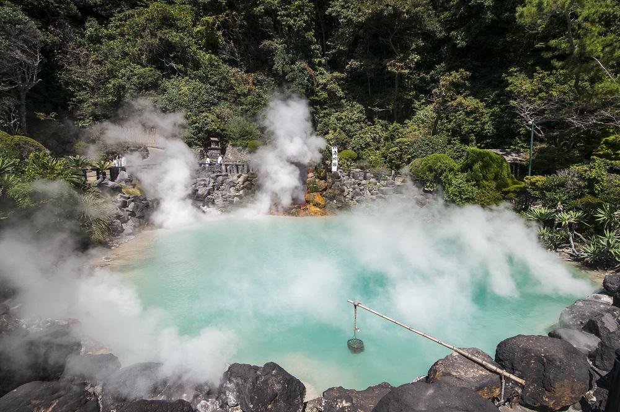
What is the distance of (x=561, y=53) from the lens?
14.6 metres

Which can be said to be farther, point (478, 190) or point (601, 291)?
point (478, 190)

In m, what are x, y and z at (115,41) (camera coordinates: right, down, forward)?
(-11.43, -9.65, 21.77)

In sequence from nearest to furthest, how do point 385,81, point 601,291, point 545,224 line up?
1. point 601,291
2. point 545,224
3. point 385,81

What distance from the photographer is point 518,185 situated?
11.6m

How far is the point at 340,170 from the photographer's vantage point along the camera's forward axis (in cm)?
1688

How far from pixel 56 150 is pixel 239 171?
10.8 m

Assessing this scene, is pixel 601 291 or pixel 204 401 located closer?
pixel 204 401

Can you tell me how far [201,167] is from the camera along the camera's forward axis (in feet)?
52.1

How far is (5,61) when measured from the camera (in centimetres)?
1670

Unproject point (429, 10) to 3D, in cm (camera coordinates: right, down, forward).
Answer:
(650, -1056, 2011)

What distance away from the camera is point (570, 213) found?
976 centimetres

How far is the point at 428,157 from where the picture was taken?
47.8ft

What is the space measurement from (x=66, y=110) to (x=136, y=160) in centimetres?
687

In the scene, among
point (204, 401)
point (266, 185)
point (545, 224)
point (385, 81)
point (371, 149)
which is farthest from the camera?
point (385, 81)

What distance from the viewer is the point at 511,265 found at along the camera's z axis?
957 cm

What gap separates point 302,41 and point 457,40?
27.8ft

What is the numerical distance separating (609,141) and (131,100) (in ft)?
71.5

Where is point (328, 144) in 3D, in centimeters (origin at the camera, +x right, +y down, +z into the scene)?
(100, -323, 1961)

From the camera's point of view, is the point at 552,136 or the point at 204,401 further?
the point at 552,136

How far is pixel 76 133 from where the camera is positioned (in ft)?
67.2

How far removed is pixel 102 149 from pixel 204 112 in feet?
18.4

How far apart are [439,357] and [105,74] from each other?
2259cm
